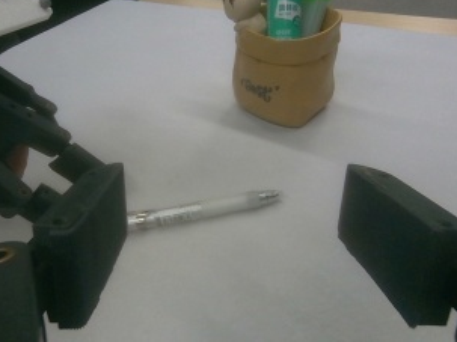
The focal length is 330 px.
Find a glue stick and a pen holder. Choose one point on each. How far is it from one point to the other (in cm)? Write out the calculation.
Glue stick: pixel (291, 2), depth ≈ 23.5 cm
Pen holder: pixel (282, 71), depth ≈ 23.9 cm
Gap in the image plane ≈ 5.0 cm
Depth gap = 23.9 - 23.5 = 0.4 cm
Straight-line distance = √(gap in the image plane² + depth gap²) = √(5.0² + 0.4²) = 5.0 cm
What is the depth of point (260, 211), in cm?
21.7
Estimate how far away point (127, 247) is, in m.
0.21
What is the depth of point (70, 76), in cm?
40.9
